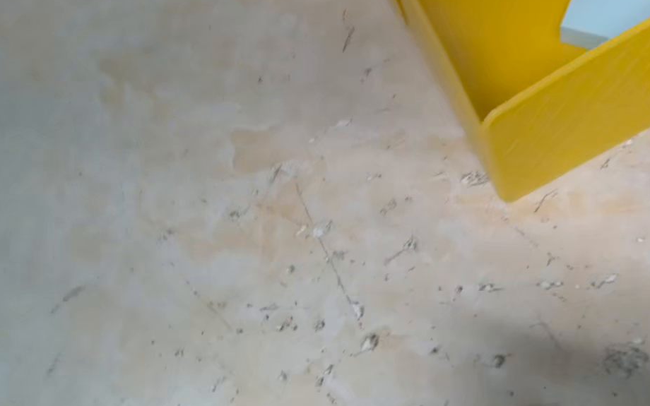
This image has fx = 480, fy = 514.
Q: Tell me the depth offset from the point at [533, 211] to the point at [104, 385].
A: 0.059m behind.
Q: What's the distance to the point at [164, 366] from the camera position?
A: 0.241m, roughly.
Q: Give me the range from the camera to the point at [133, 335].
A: I'd estimate 0.256m.
